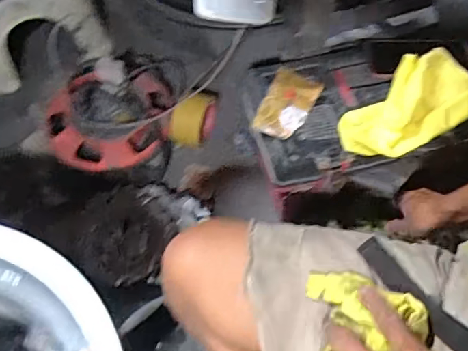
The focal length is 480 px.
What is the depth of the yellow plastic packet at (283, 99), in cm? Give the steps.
Endpoints: (302, 75), (270, 136)
Real span ≈ 10.1 cm
Apparent span = √((302 - 270)² + (136 - 75)²) = 69 px
Distance = focal length × real span / apparent span = 480 × 10.1 / 69 = 70.3 cm
